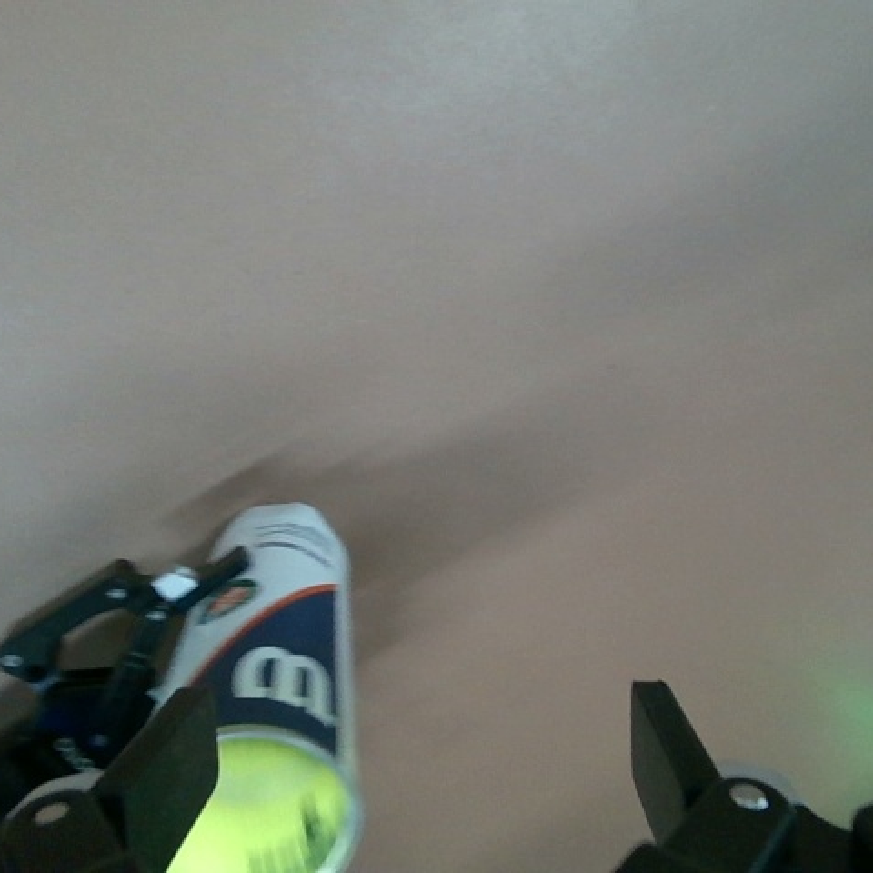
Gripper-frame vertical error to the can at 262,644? 3.2 cm down
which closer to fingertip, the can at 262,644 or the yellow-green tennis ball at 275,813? yellow-green tennis ball
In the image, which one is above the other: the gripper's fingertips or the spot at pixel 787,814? the gripper's fingertips
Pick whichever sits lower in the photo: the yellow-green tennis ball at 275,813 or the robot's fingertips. the yellow-green tennis ball at 275,813
